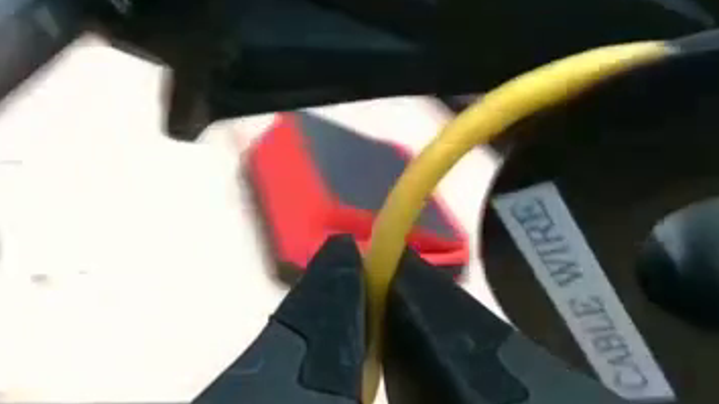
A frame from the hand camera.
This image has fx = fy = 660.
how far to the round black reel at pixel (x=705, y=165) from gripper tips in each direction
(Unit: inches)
1.6 inches to the right, then 1.0 inches up, then 0.6 inches back
